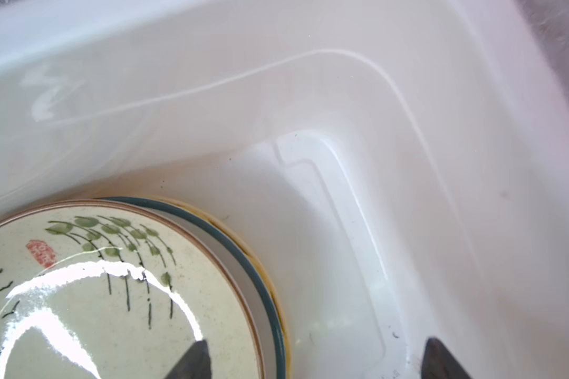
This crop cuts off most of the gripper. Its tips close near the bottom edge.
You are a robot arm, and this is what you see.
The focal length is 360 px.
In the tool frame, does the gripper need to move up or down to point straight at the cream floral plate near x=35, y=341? down
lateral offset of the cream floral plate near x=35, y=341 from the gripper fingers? left 15 centimeters
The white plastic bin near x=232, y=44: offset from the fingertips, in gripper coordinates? left 2 centimeters, up 7 centimeters, forward 4 centimeters
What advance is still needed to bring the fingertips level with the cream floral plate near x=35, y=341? 6 centimeters
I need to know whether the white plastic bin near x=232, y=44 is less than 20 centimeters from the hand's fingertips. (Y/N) Y
